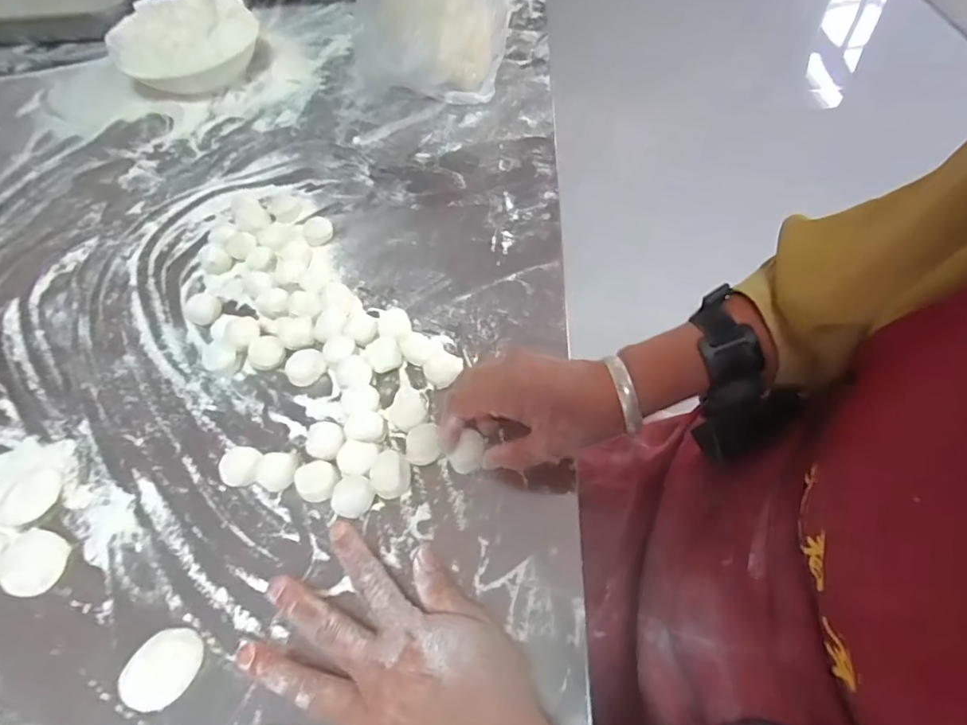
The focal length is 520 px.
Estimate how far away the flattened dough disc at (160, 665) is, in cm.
31.0
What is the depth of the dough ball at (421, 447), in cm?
37.6
